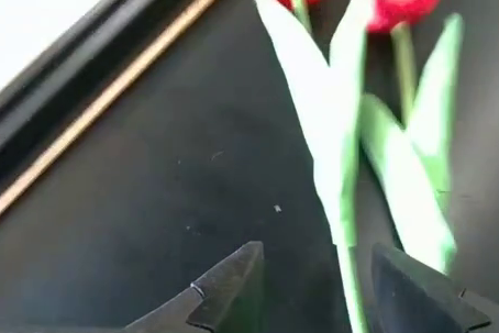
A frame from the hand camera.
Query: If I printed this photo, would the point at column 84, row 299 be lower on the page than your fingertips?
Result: Yes.
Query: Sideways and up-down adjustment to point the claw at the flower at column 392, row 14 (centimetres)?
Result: Right by 3.0 cm; up by 7.6 cm.
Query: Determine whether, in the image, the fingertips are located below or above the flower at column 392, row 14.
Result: Below.
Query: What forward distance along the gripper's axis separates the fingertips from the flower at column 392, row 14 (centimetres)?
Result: 5.7 cm.
